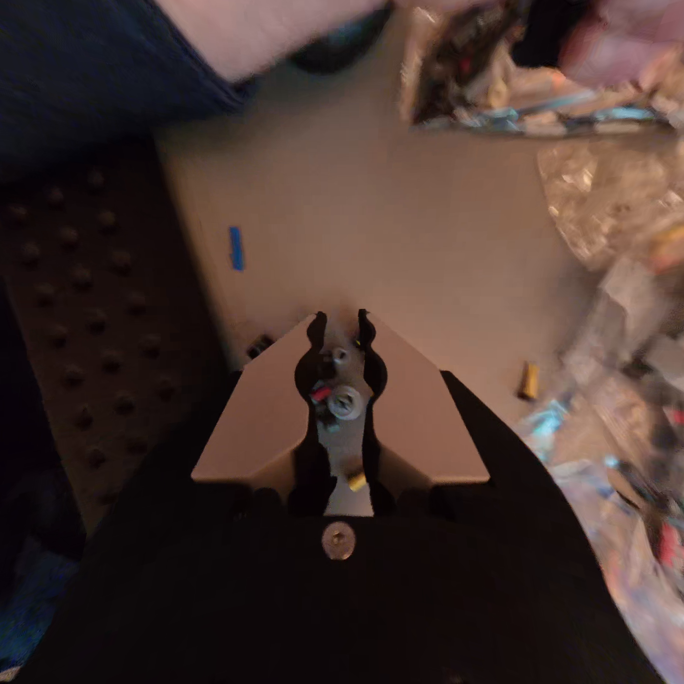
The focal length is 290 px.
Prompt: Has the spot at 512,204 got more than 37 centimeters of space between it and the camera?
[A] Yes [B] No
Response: B

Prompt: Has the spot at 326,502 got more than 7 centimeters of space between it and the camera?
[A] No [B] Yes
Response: B

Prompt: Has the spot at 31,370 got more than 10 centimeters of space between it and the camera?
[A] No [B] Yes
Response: B

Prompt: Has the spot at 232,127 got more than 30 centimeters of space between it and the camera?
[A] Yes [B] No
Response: B

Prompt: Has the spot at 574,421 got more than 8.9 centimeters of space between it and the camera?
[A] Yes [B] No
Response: A

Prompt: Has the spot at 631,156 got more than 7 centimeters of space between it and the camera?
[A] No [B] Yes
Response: B

